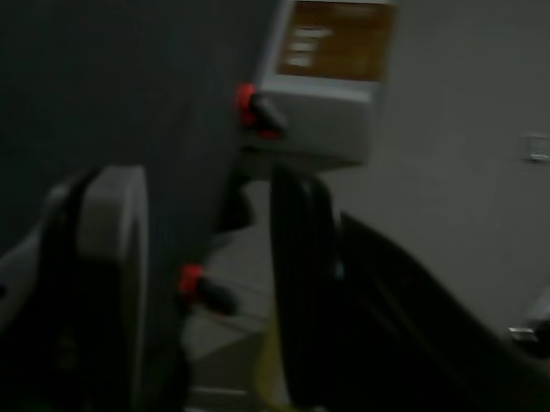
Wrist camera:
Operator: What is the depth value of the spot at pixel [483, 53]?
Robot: Close to 100.8 inches.
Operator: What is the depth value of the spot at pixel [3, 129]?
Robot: Close to 10.4 inches.
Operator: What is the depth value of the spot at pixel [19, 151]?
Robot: Close to 11.0 inches.
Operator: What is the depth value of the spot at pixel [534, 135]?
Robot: Close to 94.3 inches.
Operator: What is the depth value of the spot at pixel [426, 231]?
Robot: Close to 89.7 inches.
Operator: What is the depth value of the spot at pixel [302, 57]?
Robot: Close to 91.0 inches.
